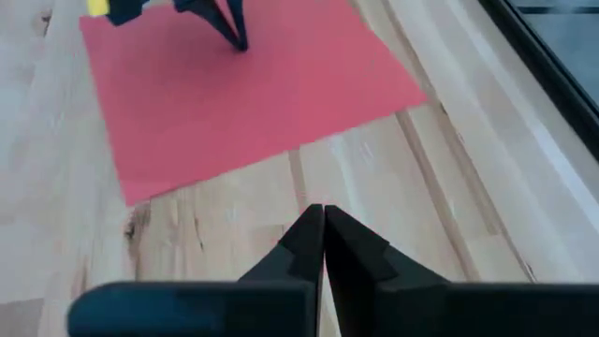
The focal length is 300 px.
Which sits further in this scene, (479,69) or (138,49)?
(479,69)

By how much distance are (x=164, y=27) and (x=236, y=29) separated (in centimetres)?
8.1

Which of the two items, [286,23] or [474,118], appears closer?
[474,118]

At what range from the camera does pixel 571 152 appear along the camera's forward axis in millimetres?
311

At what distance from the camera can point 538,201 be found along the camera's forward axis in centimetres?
27.6

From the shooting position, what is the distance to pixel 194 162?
255 mm

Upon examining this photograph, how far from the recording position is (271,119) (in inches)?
11.28

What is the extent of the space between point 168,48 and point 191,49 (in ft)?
0.075

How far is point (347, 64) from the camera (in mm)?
335

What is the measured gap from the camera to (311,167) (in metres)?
0.266

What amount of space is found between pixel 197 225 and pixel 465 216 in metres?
0.223

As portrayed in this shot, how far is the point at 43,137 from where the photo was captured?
0.819 ft

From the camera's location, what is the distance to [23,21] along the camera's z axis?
1.025 feet

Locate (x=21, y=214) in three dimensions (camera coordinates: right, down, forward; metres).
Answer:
(-0.200, 0.034, 0.216)

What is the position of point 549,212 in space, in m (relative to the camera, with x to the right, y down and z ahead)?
(0.229, 0.040, 0.273)

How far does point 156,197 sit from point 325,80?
19.9 cm

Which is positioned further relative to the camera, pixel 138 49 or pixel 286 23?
pixel 286 23

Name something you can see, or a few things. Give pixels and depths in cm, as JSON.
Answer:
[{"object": "red sheet", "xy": [244, 89], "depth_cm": 30.1}]
